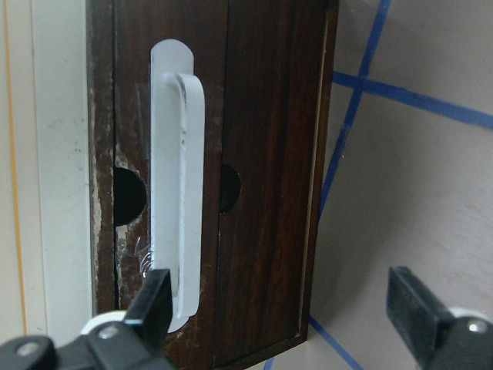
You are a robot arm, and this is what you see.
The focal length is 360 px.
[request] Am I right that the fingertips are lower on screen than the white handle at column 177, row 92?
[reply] yes
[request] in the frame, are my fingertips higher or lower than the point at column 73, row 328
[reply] higher
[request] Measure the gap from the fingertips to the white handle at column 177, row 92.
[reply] 0.133 metres
